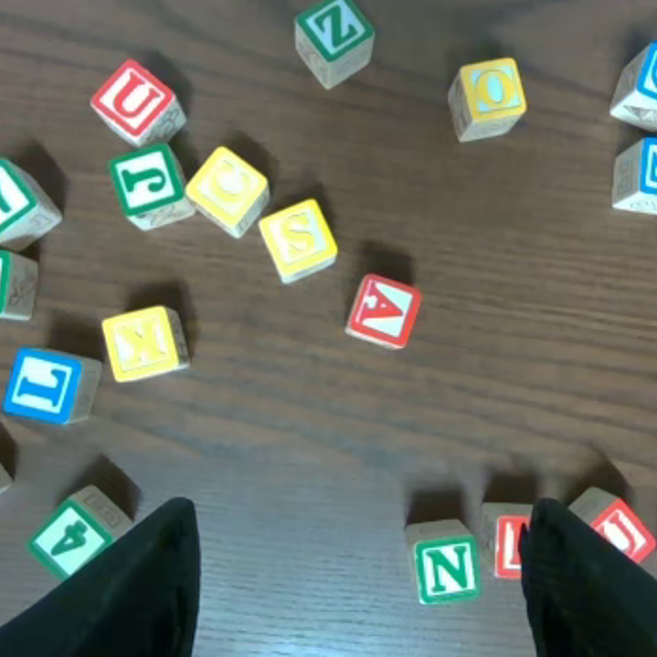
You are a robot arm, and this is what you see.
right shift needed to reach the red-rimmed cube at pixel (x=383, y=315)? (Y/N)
Y.
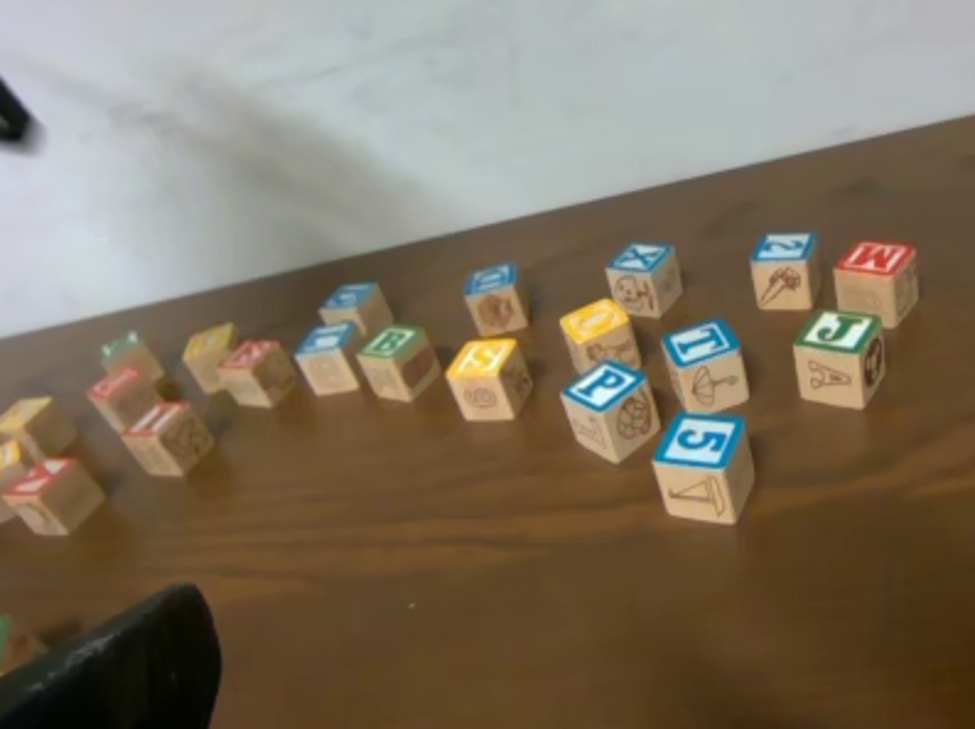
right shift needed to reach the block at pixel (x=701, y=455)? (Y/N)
Y.
